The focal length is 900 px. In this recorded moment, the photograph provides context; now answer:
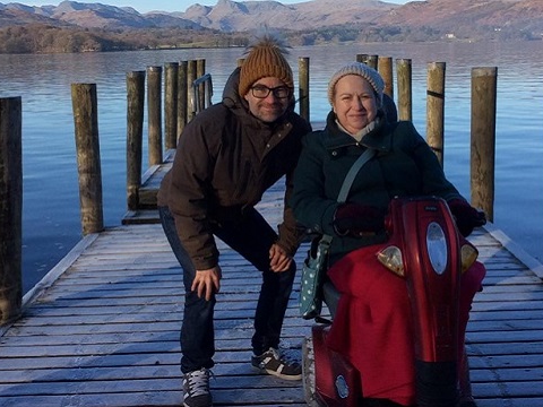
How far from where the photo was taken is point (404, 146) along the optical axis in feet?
12.3

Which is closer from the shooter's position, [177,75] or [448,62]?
[177,75]

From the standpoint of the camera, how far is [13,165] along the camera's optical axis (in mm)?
5611

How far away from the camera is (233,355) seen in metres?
5.02

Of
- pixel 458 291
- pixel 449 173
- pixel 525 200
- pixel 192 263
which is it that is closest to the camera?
pixel 458 291

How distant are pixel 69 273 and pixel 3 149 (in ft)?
5.77

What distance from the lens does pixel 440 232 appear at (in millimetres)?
3131

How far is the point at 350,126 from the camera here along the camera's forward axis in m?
3.69

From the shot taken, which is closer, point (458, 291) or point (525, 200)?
point (458, 291)

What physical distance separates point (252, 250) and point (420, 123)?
67.6 feet

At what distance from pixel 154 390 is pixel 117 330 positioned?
1058 mm

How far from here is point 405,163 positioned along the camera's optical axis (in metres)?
3.72

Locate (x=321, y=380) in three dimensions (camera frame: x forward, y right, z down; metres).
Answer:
(3.80, 0.21, 0.75)

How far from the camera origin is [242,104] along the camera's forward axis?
156 inches

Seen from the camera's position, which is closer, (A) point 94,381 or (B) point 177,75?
(A) point 94,381

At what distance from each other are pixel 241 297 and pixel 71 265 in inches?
68.7

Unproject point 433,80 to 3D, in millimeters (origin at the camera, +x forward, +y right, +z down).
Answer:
(9991, 1811, -1369)

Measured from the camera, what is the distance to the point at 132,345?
5240 millimetres

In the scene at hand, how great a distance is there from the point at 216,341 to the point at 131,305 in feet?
3.41

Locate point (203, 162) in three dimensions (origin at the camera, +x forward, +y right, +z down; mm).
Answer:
(3920, -297, -179)

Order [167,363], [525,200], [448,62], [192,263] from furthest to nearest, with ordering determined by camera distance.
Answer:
[448,62]
[525,200]
[167,363]
[192,263]

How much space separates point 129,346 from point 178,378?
2.07 feet

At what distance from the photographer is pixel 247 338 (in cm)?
532
